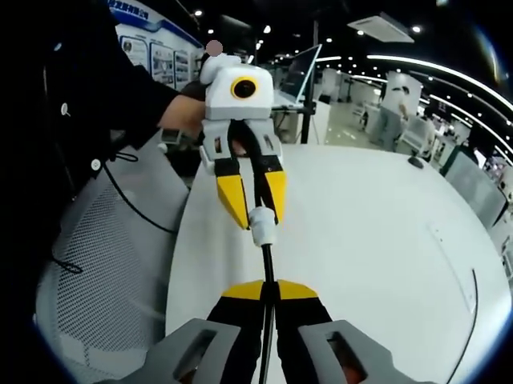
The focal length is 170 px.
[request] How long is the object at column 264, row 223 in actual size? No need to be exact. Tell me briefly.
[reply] close to 3 centimetres
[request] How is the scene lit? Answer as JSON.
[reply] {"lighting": "bright artificial ceiling lights"}
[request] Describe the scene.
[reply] Two grippers with yellow-tipped fingers meet over a white table, holding a black cable with a white end piece. A person in dark clothing is at the left beside a grey mesh surface. Behind the table is a large, brightly lit indoor space with display panels and equipment.
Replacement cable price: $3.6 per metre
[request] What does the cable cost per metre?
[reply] The replacement cable costs $3.6 per metre.
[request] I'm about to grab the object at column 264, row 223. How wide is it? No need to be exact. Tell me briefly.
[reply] It measures about 2 centimetres.
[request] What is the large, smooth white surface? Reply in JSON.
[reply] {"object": "table"}
